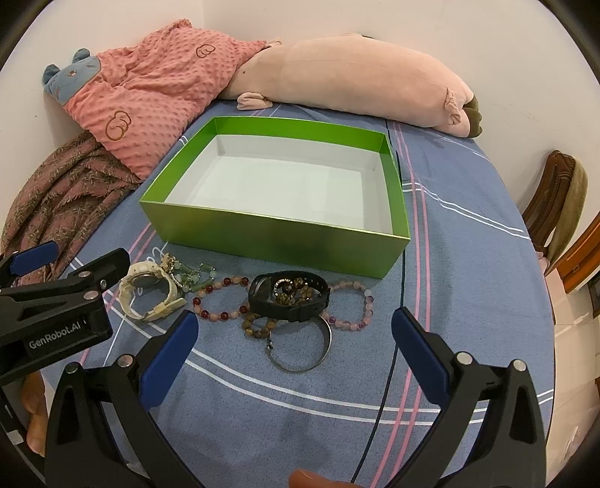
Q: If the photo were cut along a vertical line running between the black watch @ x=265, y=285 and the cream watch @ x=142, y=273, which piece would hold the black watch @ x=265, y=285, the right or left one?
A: right
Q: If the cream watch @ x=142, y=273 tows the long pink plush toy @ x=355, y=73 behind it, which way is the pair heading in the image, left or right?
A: left
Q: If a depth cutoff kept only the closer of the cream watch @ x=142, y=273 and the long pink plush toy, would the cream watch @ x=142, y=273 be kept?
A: yes
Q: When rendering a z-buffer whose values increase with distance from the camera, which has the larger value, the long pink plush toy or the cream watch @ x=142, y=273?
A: the long pink plush toy
